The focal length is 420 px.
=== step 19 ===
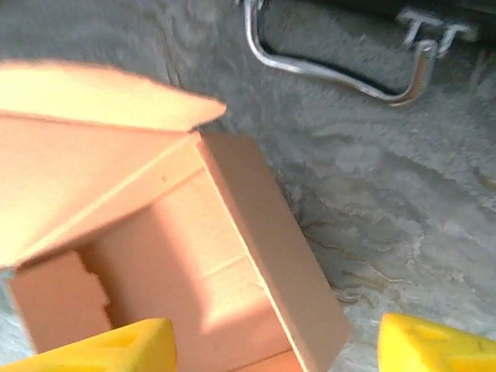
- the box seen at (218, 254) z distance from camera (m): 0.219
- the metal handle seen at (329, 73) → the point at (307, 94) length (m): 0.020
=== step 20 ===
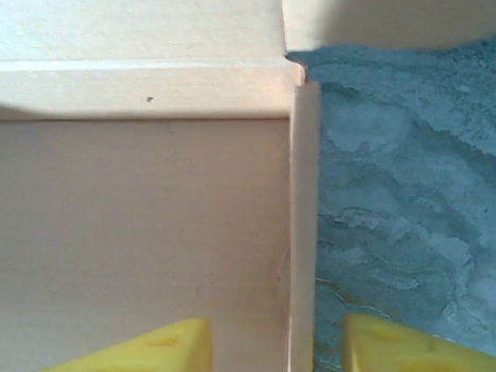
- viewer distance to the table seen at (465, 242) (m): 0.118
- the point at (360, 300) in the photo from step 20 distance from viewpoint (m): 0.121
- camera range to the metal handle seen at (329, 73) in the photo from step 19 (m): 0.213
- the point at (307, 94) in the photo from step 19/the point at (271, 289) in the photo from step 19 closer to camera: point at (271, 289) in the photo from step 19
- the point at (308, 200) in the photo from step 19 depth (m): 0.222
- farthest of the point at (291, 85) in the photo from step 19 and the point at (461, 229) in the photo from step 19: point at (291, 85) in the photo from step 19
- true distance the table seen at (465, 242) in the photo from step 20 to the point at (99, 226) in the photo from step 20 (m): 0.108
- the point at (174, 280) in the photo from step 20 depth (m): 0.126
